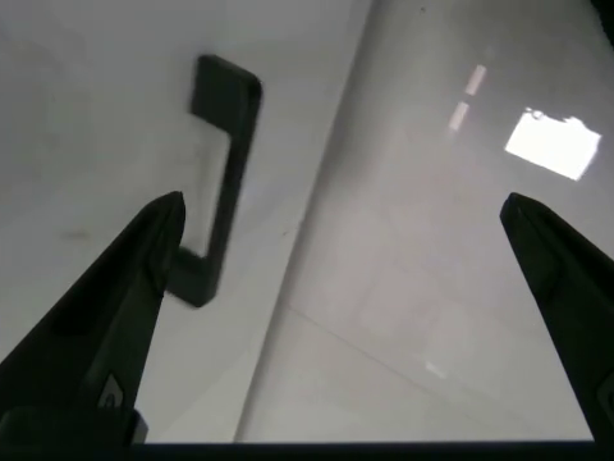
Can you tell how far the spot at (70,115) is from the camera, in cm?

roughly 16.0 centimetres

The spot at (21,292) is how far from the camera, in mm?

roughly 177 millimetres

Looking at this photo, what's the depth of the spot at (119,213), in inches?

roughly 8.1 inches

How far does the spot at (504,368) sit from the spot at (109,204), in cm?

roughly 55.5 centimetres

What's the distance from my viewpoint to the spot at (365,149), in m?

roughly 0.540 metres

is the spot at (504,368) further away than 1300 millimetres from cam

nope

